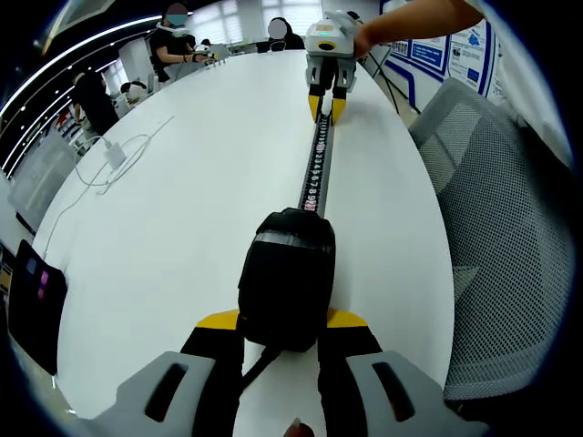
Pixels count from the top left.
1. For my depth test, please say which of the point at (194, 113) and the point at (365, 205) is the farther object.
the point at (194, 113)
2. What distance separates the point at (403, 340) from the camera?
around 11.9 cm
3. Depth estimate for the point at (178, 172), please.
around 25.7 cm
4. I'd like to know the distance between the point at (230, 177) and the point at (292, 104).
around 24.4 cm
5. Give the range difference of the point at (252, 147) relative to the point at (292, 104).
around -8.8 cm
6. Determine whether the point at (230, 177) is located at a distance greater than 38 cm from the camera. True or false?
false
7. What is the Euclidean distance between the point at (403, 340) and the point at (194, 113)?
around 57.4 cm
